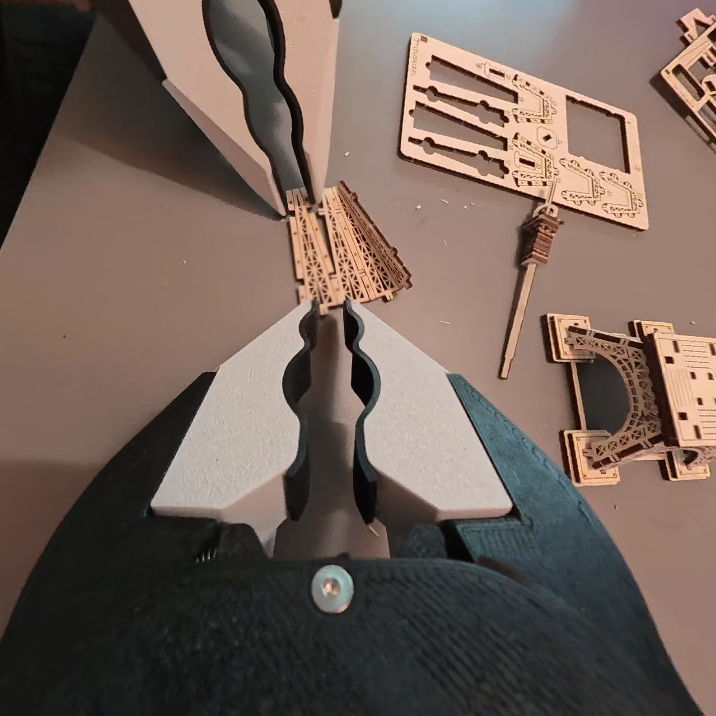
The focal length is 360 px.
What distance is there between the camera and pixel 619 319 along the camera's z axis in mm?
215

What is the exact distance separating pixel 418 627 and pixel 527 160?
0.795 ft

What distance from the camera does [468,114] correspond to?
207 millimetres

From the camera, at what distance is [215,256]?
151 mm

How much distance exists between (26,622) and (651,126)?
38.2 centimetres

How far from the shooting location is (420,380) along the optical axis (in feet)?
0.309

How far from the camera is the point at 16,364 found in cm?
12.2

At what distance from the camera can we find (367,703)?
43mm

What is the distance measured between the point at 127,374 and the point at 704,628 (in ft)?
0.926

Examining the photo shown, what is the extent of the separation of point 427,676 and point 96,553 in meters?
0.050

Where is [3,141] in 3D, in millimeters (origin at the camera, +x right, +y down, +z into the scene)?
(-184, -113, 168)

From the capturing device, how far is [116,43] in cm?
15.3

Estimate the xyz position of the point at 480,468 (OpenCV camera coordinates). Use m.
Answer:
(0.023, 0.021, 0.074)

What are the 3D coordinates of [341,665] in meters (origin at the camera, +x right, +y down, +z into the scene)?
(-0.002, 0.036, 0.045)

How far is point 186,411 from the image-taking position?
81 mm

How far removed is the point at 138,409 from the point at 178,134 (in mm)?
125

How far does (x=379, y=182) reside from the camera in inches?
7.25

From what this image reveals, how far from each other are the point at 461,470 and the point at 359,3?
266 millimetres
